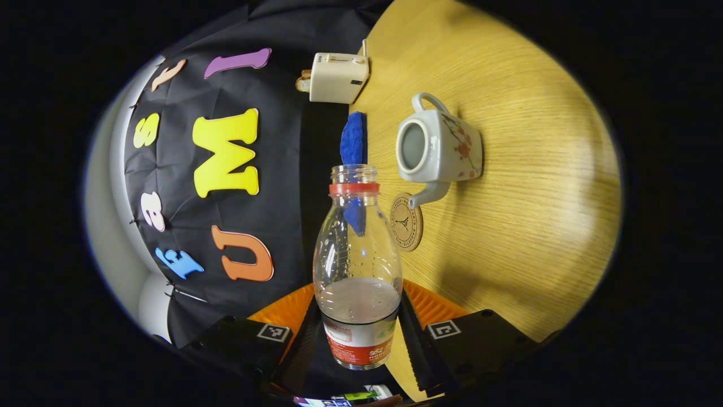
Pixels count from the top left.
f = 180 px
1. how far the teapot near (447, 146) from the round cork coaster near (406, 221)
About 16.3 centimetres.
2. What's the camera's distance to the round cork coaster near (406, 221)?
Depth: 24.8 centimetres.
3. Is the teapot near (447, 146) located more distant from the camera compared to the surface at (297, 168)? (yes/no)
no
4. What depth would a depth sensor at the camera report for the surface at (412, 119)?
It's about 11.2 centimetres away.
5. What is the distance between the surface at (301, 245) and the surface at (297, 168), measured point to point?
~32.0 centimetres
